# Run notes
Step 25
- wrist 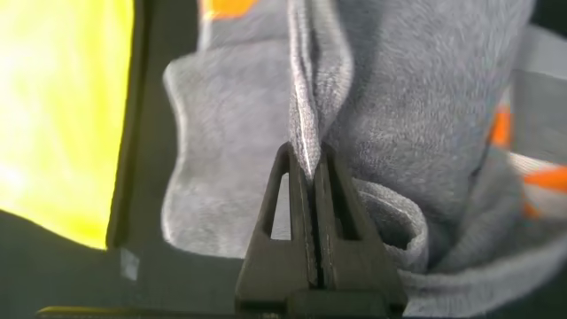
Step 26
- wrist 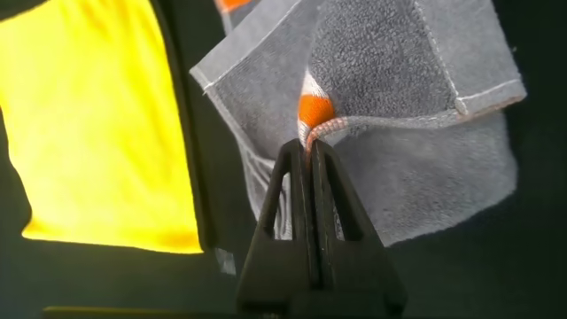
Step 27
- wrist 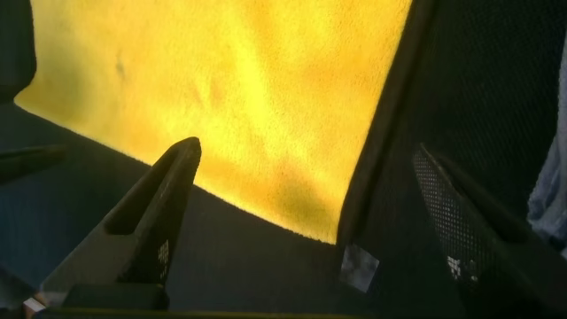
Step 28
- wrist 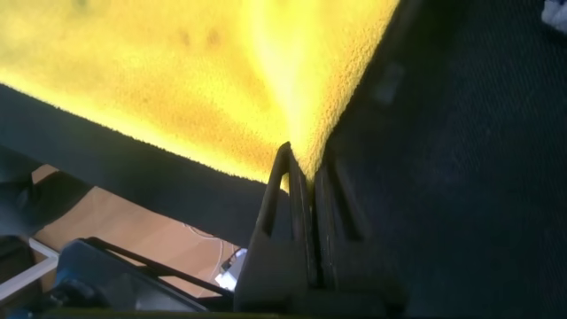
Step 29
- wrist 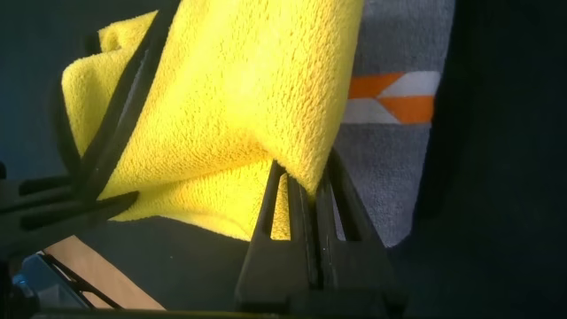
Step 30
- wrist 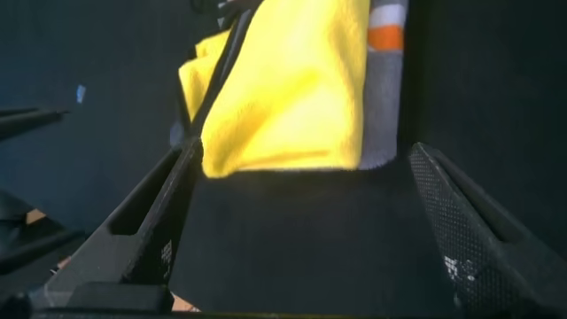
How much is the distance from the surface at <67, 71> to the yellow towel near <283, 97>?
16.9 inches
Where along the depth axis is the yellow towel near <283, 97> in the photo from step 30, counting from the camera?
8.0 inches
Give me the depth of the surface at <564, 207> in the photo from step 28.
6.8 inches
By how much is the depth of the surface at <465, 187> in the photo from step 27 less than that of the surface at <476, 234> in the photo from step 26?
4.0 inches
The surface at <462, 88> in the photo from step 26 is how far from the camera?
6.1 inches
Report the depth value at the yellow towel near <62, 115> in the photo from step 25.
10.4 inches
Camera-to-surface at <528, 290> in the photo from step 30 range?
2.5 inches
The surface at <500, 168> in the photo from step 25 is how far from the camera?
8.6 inches
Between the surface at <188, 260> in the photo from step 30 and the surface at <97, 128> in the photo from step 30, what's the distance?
9.6 inches
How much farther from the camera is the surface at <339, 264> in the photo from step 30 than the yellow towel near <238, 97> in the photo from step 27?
4.2 inches
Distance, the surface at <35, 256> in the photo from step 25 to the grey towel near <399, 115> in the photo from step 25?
15.3 inches
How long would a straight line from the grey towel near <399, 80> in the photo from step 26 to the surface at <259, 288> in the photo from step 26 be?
5.6 inches
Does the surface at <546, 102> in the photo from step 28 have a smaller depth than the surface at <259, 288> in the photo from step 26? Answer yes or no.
no
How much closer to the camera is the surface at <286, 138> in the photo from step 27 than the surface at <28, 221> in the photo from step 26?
9.7 inches
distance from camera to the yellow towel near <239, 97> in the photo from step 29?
4.8 inches
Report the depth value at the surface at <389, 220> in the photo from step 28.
8.6 inches
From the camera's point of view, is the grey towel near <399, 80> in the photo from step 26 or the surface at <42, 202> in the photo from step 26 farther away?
the surface at <42, 202> in the photo from step 26
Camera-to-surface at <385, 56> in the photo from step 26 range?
6.5 inches
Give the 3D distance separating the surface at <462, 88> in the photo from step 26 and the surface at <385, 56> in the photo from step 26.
1.7 inches
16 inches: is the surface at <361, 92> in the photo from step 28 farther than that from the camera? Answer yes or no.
no
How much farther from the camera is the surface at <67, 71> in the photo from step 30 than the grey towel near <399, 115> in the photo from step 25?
8.6 inches
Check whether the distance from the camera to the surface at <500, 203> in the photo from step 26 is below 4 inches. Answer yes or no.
no
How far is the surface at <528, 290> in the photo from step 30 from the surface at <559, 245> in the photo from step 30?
8.1 inches
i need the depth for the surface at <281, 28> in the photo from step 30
7.9 inches
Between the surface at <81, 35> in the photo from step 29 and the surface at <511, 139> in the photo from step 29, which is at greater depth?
the surface at <81, 35> in the photo from step 29
